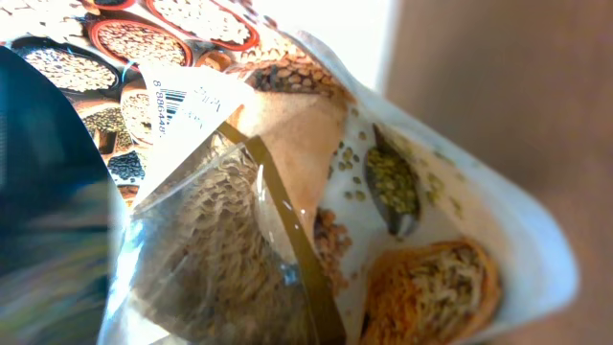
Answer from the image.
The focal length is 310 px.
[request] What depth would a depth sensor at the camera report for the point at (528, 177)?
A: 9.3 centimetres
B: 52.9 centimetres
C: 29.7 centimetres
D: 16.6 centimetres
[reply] C: 29.7 centimetres
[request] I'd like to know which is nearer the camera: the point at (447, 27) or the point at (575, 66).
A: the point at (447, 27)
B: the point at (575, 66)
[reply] B: the point at (575, 66)
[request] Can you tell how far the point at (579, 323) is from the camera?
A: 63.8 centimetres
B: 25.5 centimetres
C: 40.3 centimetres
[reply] B: 25.5 centimetres
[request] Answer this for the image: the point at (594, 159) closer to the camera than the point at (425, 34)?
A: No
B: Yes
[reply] B: Yes
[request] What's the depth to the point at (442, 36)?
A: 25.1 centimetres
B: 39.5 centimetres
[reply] B: 39.5 centimetres
